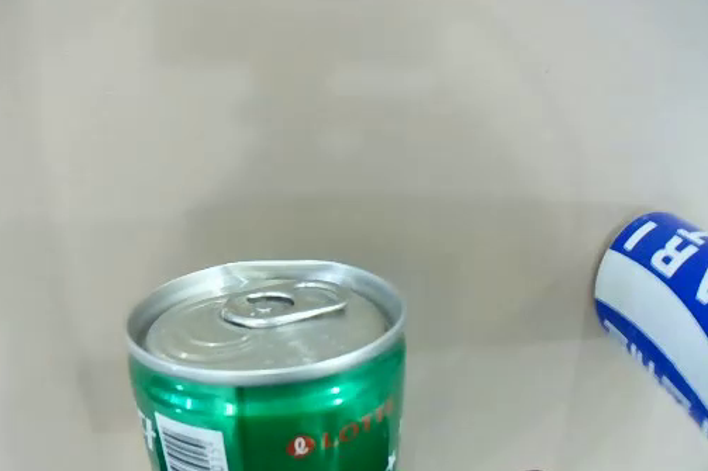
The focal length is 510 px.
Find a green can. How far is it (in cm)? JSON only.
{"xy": [268, 362], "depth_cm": 7.8}
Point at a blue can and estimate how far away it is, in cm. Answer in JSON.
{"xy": [670, 283], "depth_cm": 12.0}
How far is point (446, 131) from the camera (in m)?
0.14
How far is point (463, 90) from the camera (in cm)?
13.3
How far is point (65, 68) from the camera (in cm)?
12.4
